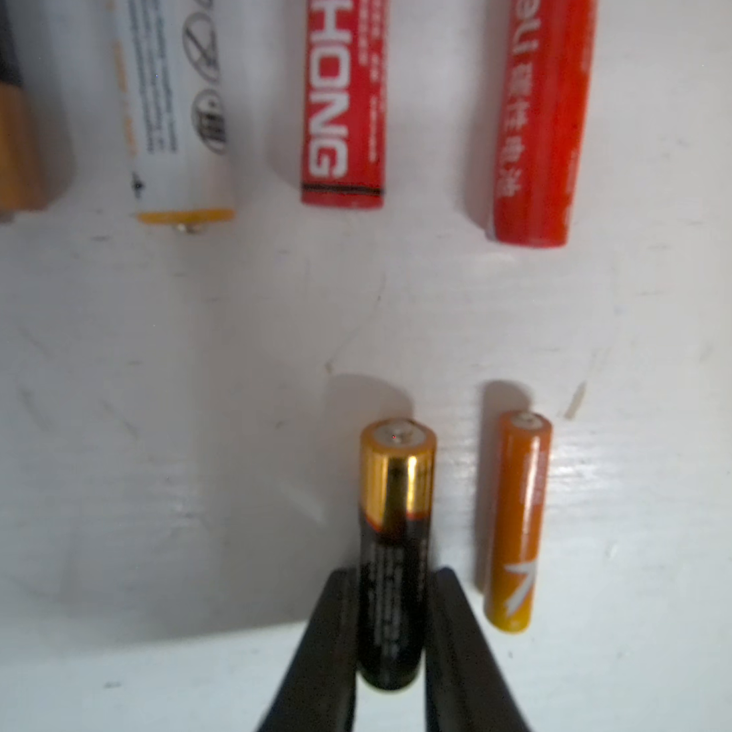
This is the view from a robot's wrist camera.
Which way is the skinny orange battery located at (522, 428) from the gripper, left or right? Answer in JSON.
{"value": "right"}

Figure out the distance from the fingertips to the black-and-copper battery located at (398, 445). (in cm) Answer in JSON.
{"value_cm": 3.6}

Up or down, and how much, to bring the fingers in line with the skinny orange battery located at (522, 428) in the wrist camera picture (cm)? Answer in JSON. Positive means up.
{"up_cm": 3.5}

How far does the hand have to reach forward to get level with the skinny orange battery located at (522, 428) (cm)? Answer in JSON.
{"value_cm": 0.5}

